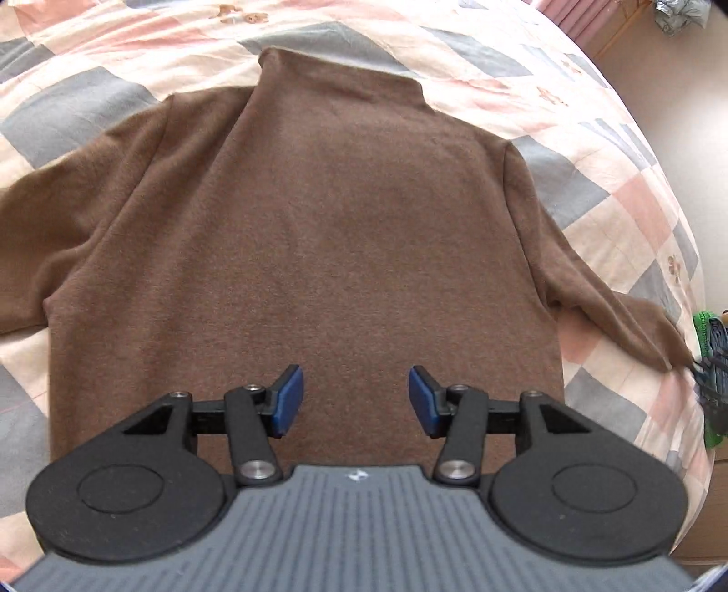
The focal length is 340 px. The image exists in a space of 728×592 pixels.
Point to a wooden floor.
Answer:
(637,27)

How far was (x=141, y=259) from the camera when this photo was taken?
6.59 inches

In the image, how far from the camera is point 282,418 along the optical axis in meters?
0.098

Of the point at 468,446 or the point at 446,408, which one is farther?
the point at 446,408

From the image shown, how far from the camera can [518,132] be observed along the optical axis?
331mm

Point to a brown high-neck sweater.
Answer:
[309,218]

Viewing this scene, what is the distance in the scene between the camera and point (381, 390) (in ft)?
0.621

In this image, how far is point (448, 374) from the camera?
20.4 cm

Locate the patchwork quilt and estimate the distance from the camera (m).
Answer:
[605,191], 0.337 m

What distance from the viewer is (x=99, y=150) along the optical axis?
0.543 ft

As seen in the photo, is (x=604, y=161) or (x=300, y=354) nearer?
(x=300, y=354)

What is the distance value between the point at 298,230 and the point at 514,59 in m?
0.512

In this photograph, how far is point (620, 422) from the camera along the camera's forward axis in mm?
238

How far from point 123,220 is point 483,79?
42.8 cm

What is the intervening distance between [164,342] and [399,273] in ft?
0.468

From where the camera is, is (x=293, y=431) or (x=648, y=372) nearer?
(x=293, y=431)

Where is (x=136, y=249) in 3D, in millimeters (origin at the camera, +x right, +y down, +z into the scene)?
(-129, -27, 167)

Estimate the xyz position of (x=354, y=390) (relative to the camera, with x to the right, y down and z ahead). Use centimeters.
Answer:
(-0.3, 5.2, 18.5)

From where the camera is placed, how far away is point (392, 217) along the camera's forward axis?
0.227 m

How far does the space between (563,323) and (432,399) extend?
0.216m
